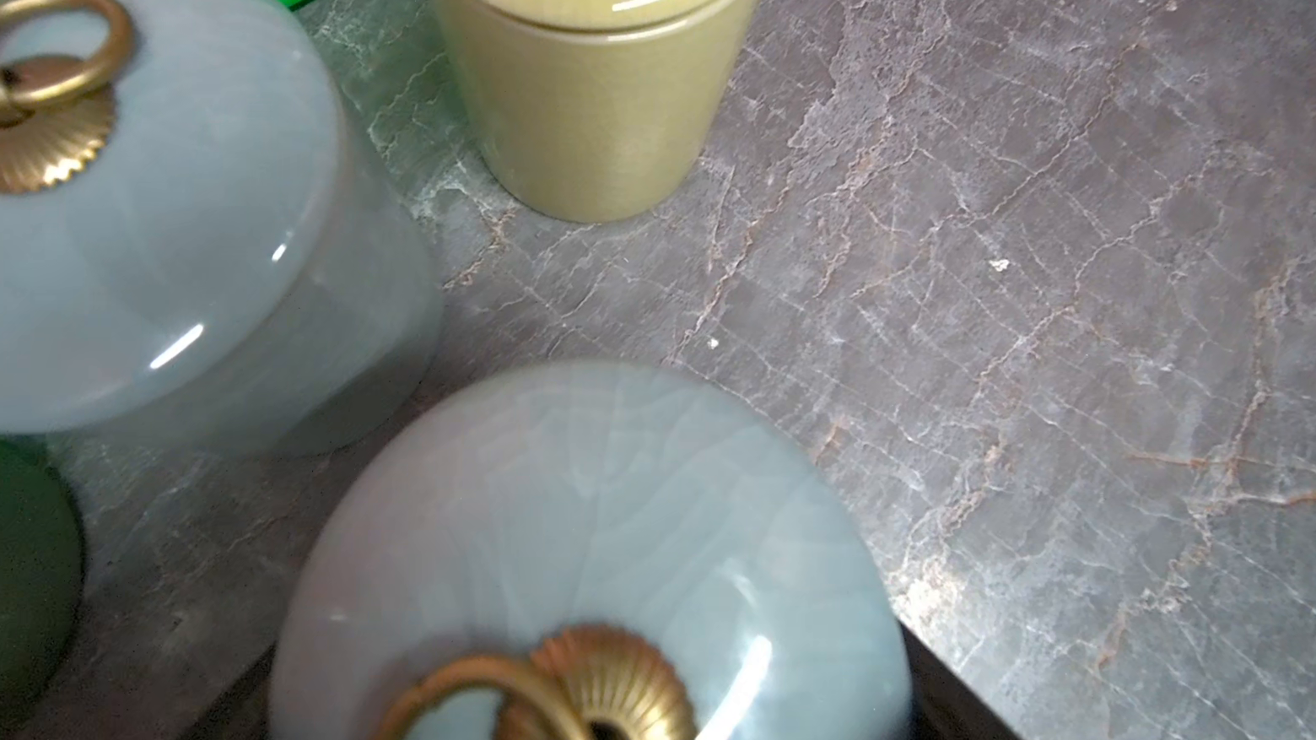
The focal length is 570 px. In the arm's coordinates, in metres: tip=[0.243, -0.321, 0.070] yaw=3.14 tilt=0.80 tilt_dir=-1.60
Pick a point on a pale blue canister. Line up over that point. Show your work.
Pale blue canister: pixel (576, 544)
Going straight down, the gripper lands at: (591, 624)
Error right in the image: about -0.003 m
Error up in the image: about 0.014 m
Image right, in the arm's axes = (cos(yaw), sin(yaw)) = (cos(3.14), sin(3.14)) = (-1.000, 0.002)
Image up, in the arm's axes = (-sin(yaw), cos(yaw)) = (-0.002, -1.000)
Move = error right * image right + error up * image up = -0.003 * (-1.000, 0.002) + 0.014 * (-0.002, -1.000) = (0.003, -0.014) m
New position = tip + move = (0.243, -0.321) + (0.003, -0.014) = (0.246, -0.335) m
Distance to move = sqrt(0.003^2 + (-0.014)^2) = 0.014 m
Already lined up (within 0.02 m)? 0.014 < 0.02, so yes
